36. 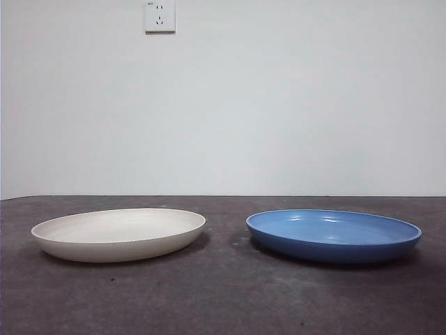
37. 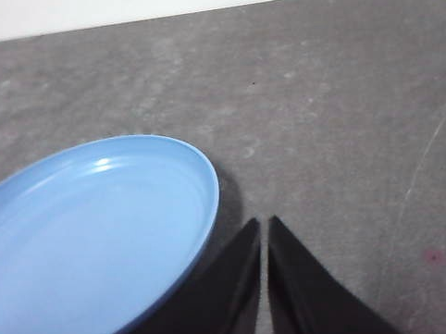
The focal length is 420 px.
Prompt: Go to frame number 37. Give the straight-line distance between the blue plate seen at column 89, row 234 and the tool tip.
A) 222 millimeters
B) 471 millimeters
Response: A) 222 millimeters

